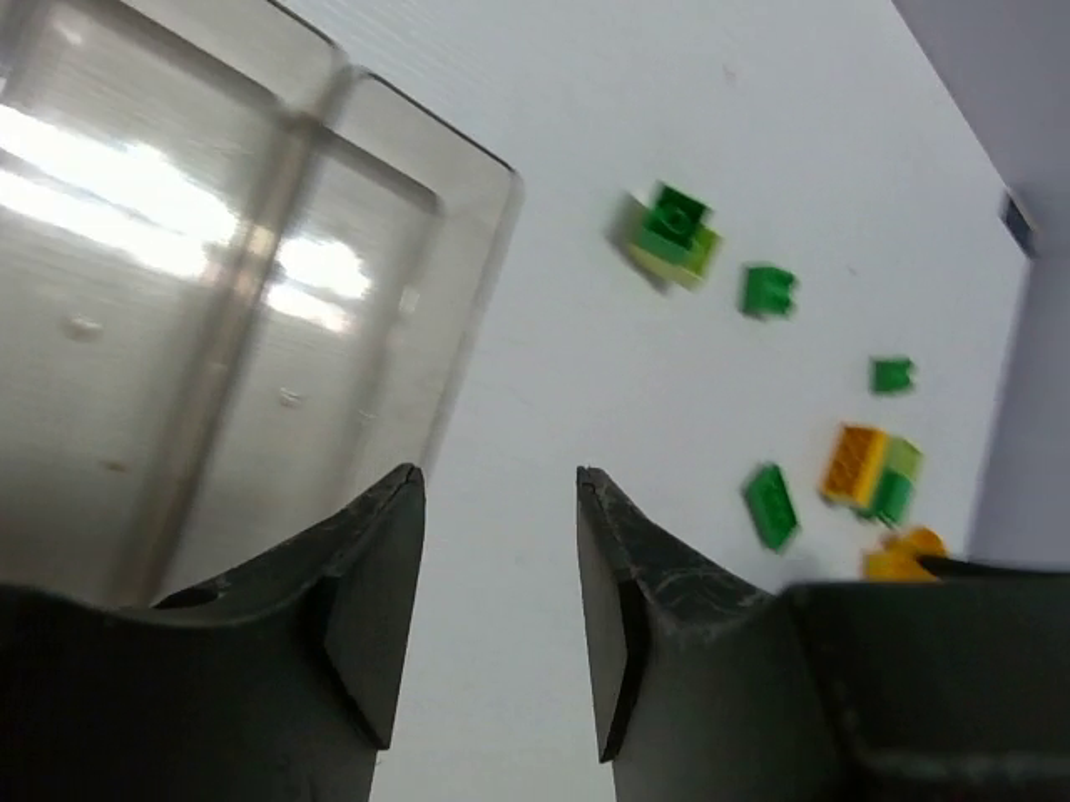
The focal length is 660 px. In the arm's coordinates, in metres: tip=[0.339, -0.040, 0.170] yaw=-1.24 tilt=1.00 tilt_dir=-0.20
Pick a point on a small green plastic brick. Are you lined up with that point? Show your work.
Small green plastic brick: pixel (766, 497)
Going straight down, the gripper lands at: (276, 424)
Error right in the picture ≈ 0.348 m
Error up in the picture ≈ -0.074 m
Picture right, in the arm's axes = (cos(yaw), sin(yaw)) = (cos(-1.24), sin(-1.24)) = (0.325, -0.946)
Picture up, in the arm's axes = (-sin(yaw), cos(yaw)) = (0.946, 0.325)
Move = error right × picture right + error up × picture up = 0.348 × (0.325, -0.946) + (-0.074) × (0.946, 0.325) = (0.043, -0.353) m
New position = tip + move = (0.339, -0.040) + (0.043, -0.353) = (0.382, -0.393) m
Length of the move = √(0.043² + (-0.353)²) = 0.356 m
Lined up (within 0.02 m)? 0.356 ≥ 0.02, so no
